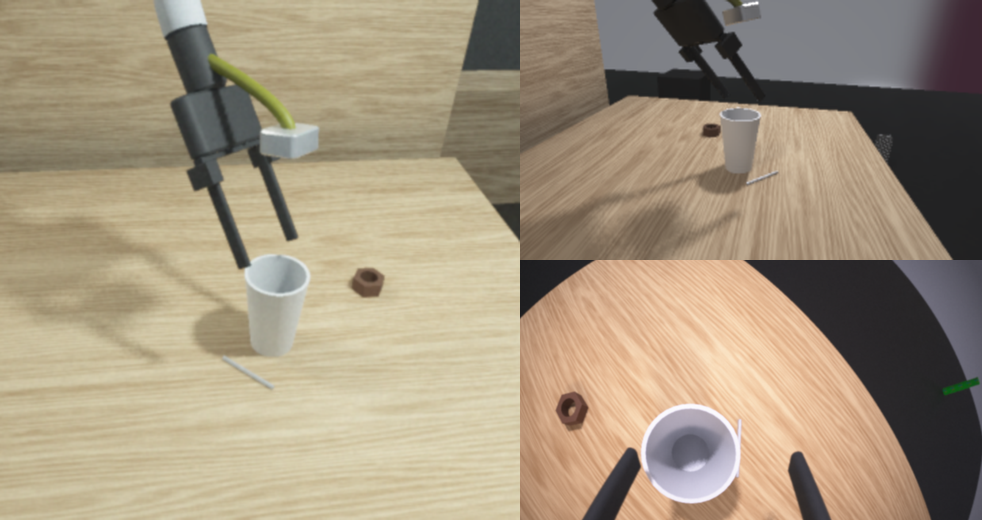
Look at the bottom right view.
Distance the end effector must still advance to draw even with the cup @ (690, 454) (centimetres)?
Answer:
10.9 cm
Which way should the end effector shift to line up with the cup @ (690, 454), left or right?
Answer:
left
